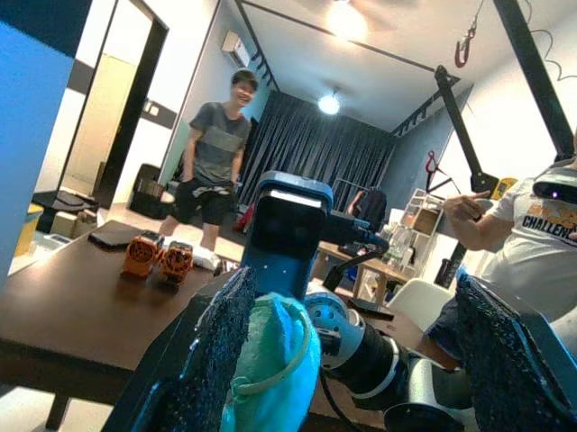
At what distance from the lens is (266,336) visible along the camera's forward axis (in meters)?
0.113

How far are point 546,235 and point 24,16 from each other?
1.078m

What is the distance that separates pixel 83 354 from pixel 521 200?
3.405ft

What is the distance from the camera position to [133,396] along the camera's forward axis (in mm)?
63

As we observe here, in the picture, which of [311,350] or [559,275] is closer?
[311,350]

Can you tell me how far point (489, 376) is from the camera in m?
0.087

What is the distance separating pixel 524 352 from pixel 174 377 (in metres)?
0.069

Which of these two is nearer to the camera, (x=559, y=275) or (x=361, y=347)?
(x=361, y=347)

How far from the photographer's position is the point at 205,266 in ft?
3.049

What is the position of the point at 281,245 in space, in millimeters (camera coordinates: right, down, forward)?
(-8, 19, 225)

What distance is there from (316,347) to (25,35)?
34.4 centimetres

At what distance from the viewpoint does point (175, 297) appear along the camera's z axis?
0.722 metres

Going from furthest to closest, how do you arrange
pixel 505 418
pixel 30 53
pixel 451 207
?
pixel 451 207, pixel 30 53, pixel 505 418

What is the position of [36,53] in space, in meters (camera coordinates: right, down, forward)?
(-0.221, -0.138, 0.311)

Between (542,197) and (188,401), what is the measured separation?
3.583 ft

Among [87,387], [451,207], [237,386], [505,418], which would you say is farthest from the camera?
[451,207]

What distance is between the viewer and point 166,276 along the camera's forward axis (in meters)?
0.771

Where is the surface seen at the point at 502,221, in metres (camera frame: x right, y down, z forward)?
(0.605, 0.021, 1.066)

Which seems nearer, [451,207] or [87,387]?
[87,387]

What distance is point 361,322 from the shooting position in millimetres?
330

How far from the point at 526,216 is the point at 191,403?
3.559 feet

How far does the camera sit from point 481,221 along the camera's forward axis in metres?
1.117

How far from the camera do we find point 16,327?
0.453 meters
